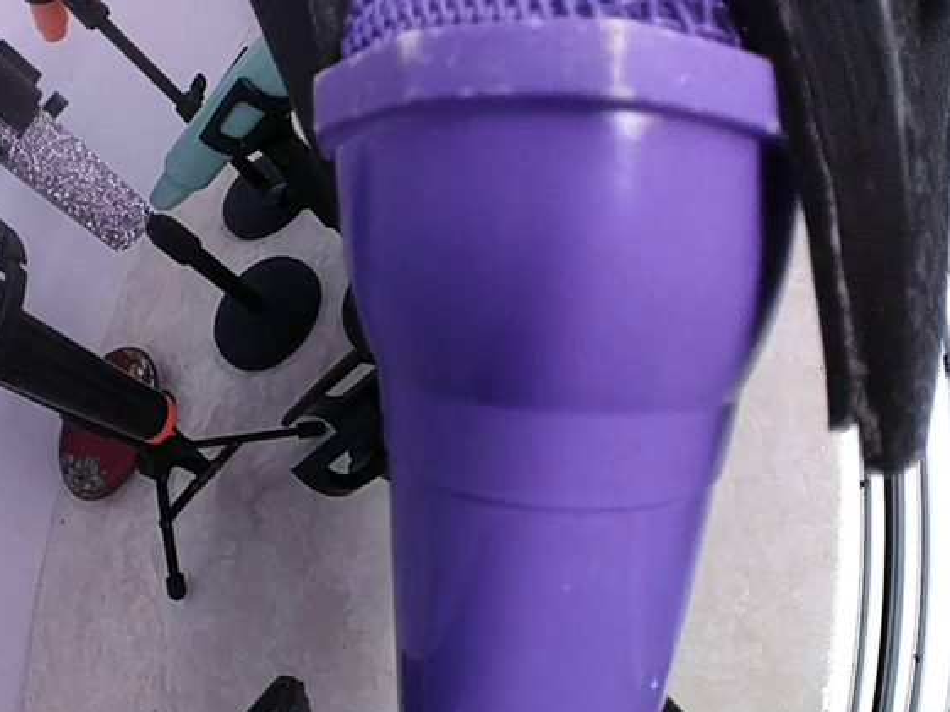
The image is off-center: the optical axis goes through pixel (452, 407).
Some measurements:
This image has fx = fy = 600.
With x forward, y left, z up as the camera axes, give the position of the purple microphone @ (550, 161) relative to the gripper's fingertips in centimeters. (-5.5, -0.5, 6.8)
